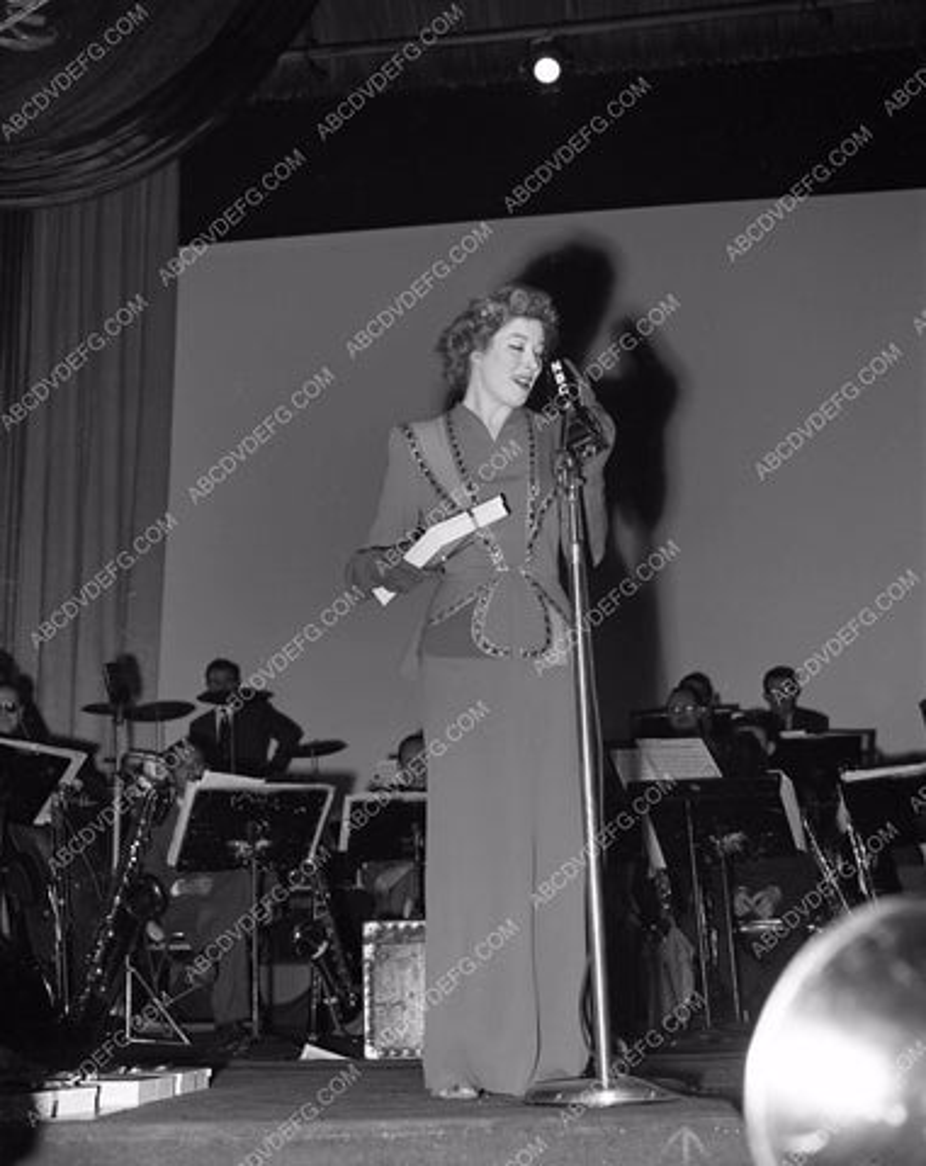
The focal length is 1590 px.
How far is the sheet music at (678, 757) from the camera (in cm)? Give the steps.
Edges: (636, 762), (715, 760)
Actual size across the line of sight ≈ 30.5 cm
Apparent size = √((715 - 636)² + (762 - 760)²) = 79 px
Distance = focal length × actual size / apparent size = 1590 × 30.5 / 79 = 613.9 cm
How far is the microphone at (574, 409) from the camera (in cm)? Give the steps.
Edges: (559, 358), (584, 459)
Actual size across the line of sight ≈ 18.7 cm
Apparent size = √((584 - 559)² + (459 - 358)²) = 104 px
Distance = focal length × actual size / apparent size = 1590 × 18.7 / 104 = 285.9 cm
